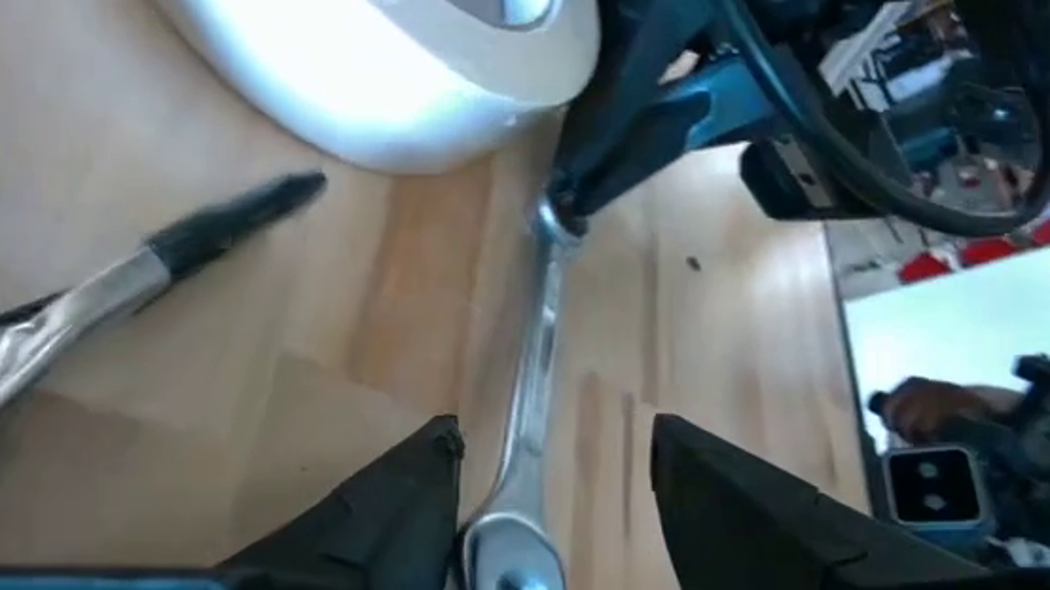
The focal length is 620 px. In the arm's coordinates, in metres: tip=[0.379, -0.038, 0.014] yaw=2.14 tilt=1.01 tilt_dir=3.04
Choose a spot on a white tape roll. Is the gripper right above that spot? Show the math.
White tape roll: at (400, 76)
Going straight down, the gripper lands at: (463, 464)
Error right in the picture: about -0.038 m
Error up in the picture: about 0.062 m
Picture right, in the arm's axes = (cos(yaw), sin(yaw)) = (cos(2.14), sin(2.14)) = (-0.539, 0.842)
Picture up, in the arm's axes = (-sin(yaw), cos(yaw)) = (-0.842, -0.539)
Move = error right * picture right + error up * picture up = -0.038 * (-0.539, 0.842) + 0.062 * (-0.842, -0.539) = (-0.032, -0.065) m
New position = tip + move = (0.379, -0.038) + (-0.032, -0.065) = (0.347, -0.103) m
Length of the move = sqrt((-0.032)^2 + (-0.065)^2) = 0.072 m
Lined up (within 0.02 m)? 0.072 >= 0.02, so no
